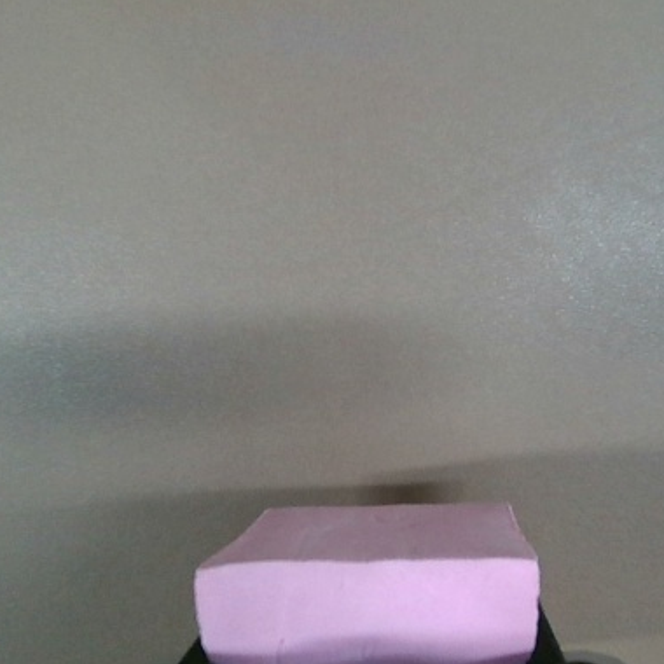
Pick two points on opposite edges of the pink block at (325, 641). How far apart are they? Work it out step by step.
True size ≈ 5.9 cm
Edges: (203, 641), (533, 641)
Size in pixels = 533 - 203 = 330 px
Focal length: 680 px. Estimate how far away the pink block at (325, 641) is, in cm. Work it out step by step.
Depth = focal length × true size / size in pixels = 680 × 5.9 / 330 = 12.2 cm
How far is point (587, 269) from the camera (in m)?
0.21
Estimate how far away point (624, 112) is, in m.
0.21
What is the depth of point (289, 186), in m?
0.20
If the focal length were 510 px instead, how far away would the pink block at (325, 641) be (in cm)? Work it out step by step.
Depth = focal length × true size / size in pixels = 510 × 5.9 / 330 = 9.1 cm
